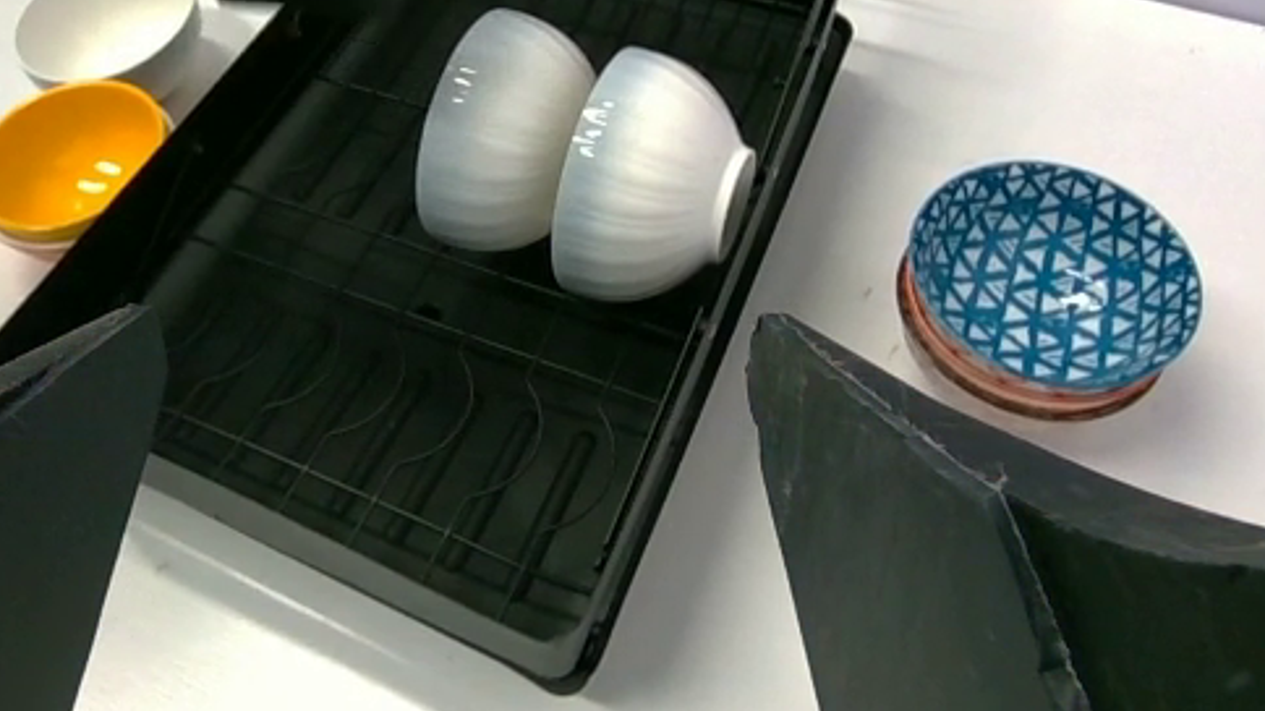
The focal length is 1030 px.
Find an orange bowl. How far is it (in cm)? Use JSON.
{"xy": [66, 150], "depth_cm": 61.6}
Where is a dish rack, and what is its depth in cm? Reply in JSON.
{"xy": [398, 406], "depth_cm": 50.7}
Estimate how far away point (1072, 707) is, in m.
0.07
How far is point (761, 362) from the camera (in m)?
0.14
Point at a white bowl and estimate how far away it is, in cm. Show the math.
Location: (513, 84)
Opposite edges: (466, 246), (534, 18)
Apparent size = √((534 − 466)² + (246 − 18)²) = 238 px
Physical size ≈ 11.0 cm
Distance from the camera = focal length × physical size ÷ apparent size = 1030 × 11.0 ÷ 238 = 47.6 cm
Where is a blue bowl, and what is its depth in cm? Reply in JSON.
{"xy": [1049, 273], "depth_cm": 49.5}
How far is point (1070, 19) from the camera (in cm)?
65.8
